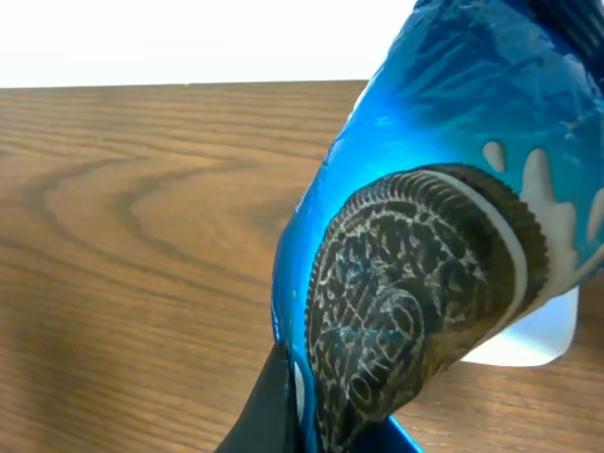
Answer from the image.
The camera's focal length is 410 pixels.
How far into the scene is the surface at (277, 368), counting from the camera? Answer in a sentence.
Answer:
Seen from the camera, the surface at (277, 368) lies at a depth of 3.0 in.
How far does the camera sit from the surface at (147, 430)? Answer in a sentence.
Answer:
The image puts the surface at (147, 430) at a depth of 9.2 in.
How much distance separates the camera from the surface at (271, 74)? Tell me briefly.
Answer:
The camera depth at the surface at (271, 74) is 10.9 in.
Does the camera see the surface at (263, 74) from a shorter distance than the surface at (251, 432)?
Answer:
no
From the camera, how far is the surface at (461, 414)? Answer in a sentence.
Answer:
The surface at (461, 414) lies at roughly 7.8 in from the camera.
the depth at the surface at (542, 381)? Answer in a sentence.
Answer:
The image puts the surface at (542, 381) at a depth of 7.6 in.
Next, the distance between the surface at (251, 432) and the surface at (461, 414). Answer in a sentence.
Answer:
The distance separating the surface at (251, 432) and the surface at (461, 414) is roughly 6.9 in.
